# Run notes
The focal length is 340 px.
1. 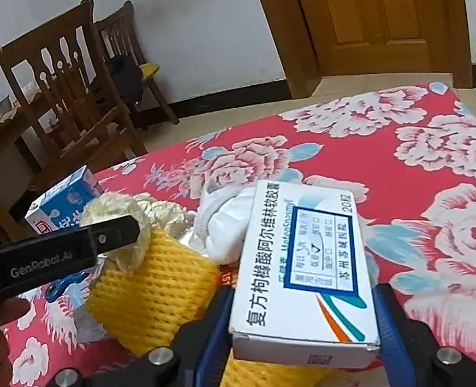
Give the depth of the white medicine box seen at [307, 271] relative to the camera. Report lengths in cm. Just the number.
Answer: 11.6
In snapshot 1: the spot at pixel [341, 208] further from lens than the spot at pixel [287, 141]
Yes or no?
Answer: No.
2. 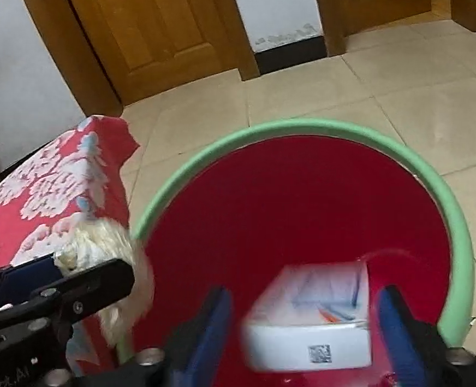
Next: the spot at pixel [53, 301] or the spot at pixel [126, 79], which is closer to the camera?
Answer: spot at pixel [53, 301]
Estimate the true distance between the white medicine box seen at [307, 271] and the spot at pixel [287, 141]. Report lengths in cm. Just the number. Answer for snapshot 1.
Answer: 26.9
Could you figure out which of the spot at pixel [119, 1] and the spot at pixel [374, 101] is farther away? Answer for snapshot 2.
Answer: spot at pixel [119, 1]
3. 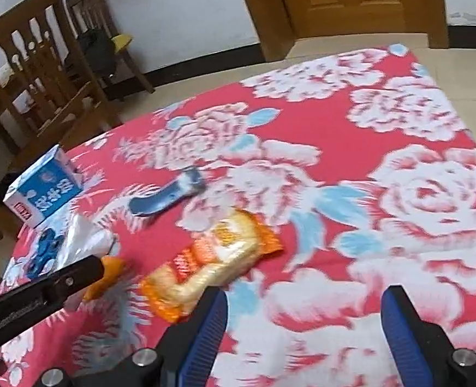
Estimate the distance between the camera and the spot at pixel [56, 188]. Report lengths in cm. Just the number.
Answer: 40.4
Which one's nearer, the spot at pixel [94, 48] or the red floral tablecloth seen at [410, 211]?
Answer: red floral tablecloth seen at [410, 211]
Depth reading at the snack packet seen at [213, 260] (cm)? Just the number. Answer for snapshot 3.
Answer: 21.5
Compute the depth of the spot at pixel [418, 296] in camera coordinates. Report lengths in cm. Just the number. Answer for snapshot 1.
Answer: 16.9
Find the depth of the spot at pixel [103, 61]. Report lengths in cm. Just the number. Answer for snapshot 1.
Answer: 112.1
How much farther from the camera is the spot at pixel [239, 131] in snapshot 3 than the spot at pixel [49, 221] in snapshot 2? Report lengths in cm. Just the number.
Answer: 6.9
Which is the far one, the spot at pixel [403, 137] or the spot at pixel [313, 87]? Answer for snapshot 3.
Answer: spot at pixel [313, 87]
